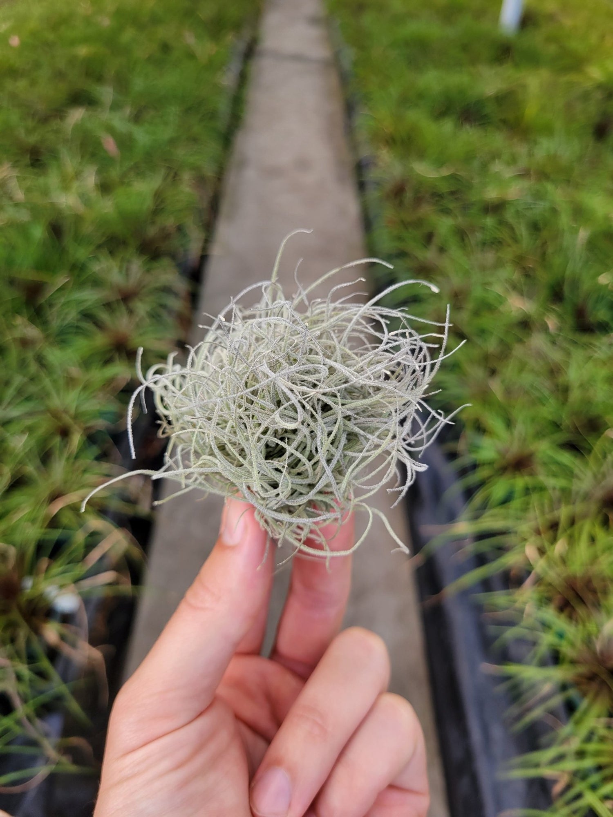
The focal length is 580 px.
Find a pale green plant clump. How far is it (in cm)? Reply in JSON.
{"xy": [301, 407], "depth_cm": 15.2}
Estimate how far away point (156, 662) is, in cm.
15.6
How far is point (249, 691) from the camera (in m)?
0.204
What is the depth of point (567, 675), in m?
0.220
